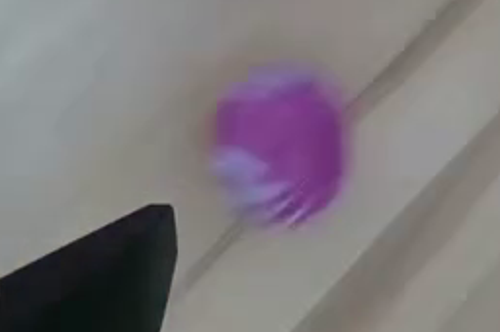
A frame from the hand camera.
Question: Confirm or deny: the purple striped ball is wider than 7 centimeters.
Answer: no

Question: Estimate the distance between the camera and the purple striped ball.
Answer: Maybe 19.8 centimeters.

